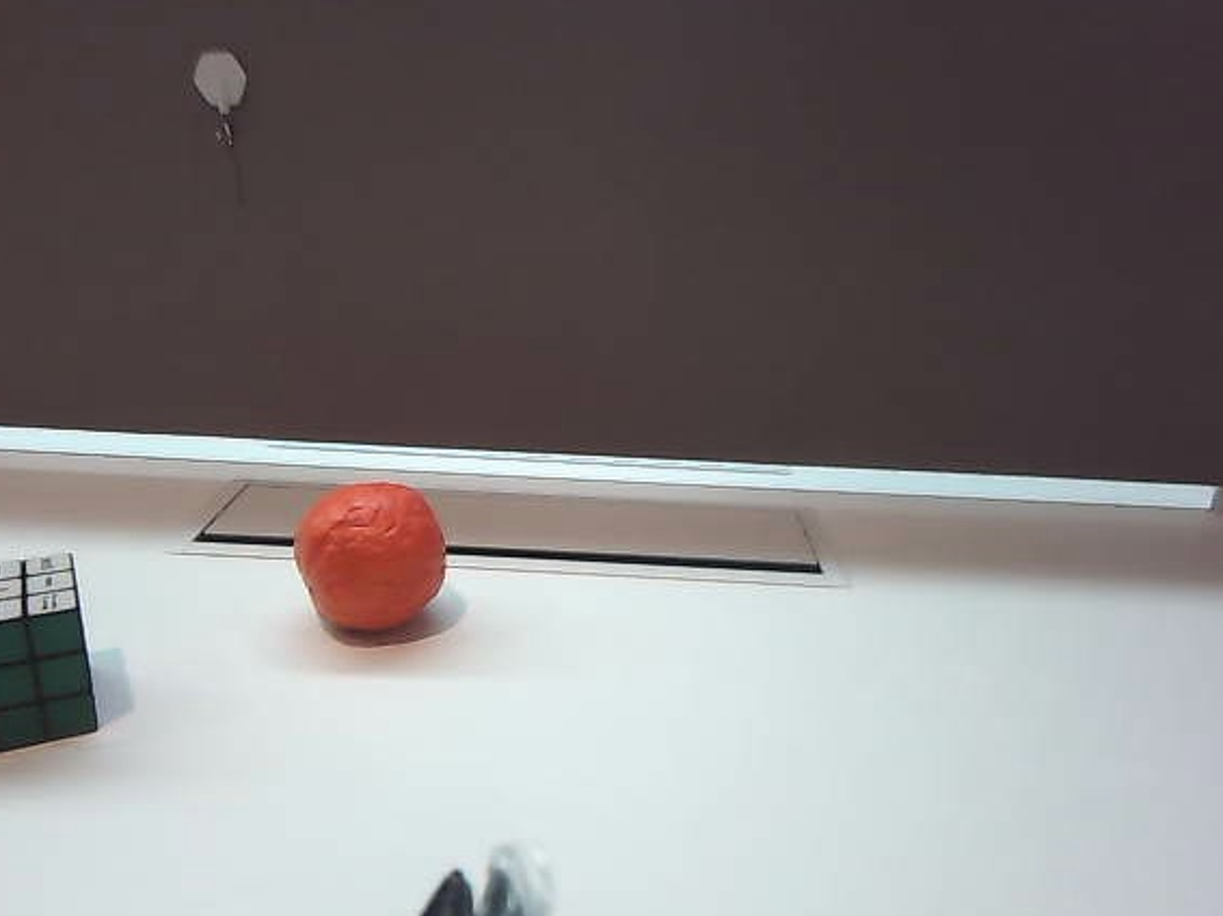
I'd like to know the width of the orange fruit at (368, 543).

7 cm

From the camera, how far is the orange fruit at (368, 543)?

45 cm

